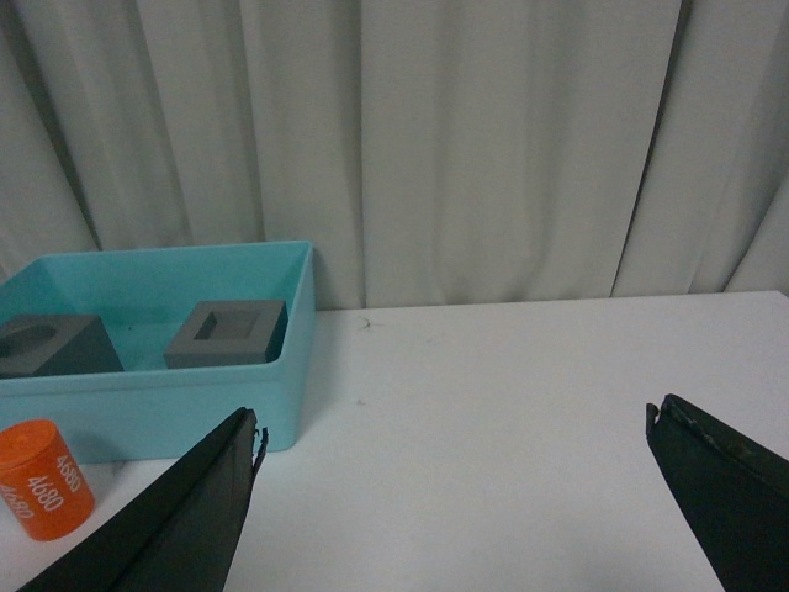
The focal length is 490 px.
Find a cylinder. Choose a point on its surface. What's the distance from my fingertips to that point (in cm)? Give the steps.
Where the fingertips would meet: pixel (434, 412), depth ≈ 10.0 cm
Cylinder: pixel (44, 490), depth ≈ 34.2 cm
Ahead = object depth - fingertip depth = 34.2 - 10.0 = 24.2 cm
Right of the fingertips ≈ -25.5 cm
Down from the fingertips ≈ 11.0 cm
Distance = sqrt(ahead^2 + right^2 + down^2) = sqrt(24.2^2 + (-25.5)^2 + 11.0^2) = 36.8 cm
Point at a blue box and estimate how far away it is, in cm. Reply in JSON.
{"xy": [143, 412], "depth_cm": 39.0}
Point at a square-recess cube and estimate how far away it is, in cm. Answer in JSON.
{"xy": [223, 332], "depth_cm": 46.5}
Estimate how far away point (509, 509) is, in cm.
38.1
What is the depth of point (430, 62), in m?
0.467
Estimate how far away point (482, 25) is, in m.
0.463
